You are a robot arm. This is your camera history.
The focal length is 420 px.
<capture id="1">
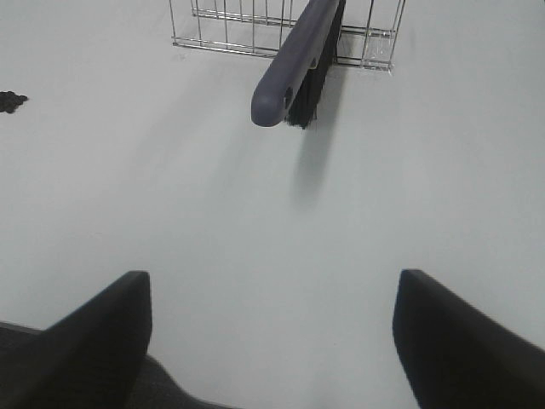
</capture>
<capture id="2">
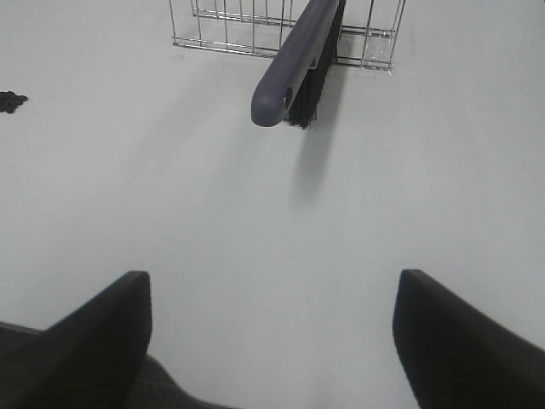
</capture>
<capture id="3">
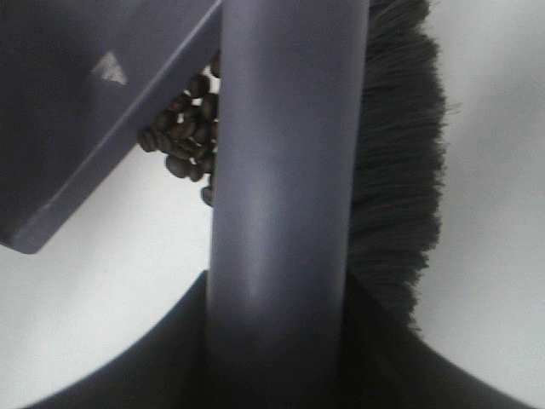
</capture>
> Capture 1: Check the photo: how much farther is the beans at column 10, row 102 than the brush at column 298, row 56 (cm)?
By about 14.4 centimetres.
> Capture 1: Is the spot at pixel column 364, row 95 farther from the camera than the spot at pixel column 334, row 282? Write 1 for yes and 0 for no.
1
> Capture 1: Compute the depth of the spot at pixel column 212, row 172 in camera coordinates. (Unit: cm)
44.8 centimetres, roughly.
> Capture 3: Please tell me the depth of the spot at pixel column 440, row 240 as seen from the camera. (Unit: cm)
I'd say 15.4 centimetres.
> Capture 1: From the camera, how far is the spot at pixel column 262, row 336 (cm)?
Depth: 34.1 centimetres.
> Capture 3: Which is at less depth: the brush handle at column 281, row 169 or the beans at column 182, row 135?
The brush handle, by the look of it.
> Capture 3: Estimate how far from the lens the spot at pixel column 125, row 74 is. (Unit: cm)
I'd estimate 16.3 centimetres.
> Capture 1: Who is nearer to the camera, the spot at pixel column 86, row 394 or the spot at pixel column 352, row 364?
The spot at pixel column 86, row 394 is nearer the lens.
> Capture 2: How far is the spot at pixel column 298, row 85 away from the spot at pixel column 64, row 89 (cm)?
approx 32.3 centimetres
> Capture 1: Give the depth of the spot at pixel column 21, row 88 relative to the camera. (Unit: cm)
It's 52.4 centimetres away.
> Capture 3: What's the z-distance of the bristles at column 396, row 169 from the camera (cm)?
Its depth is about 15.3 centimetres.
